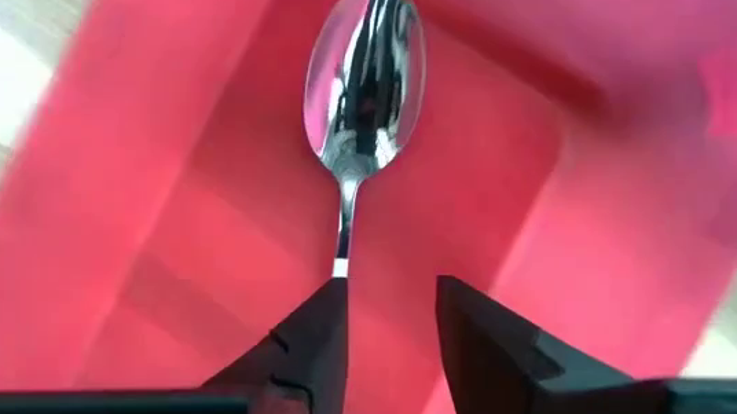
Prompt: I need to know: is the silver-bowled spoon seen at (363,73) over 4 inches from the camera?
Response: Yes.

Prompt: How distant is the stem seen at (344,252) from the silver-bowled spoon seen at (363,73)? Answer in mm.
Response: ~56 millimeters.

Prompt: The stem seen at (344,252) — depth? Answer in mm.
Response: ~145 millimeters.

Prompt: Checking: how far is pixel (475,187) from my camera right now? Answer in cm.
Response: ~15.4 centimeters.

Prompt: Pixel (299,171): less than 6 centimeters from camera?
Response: No.

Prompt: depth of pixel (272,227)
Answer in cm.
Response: ~14.5 centimeters.

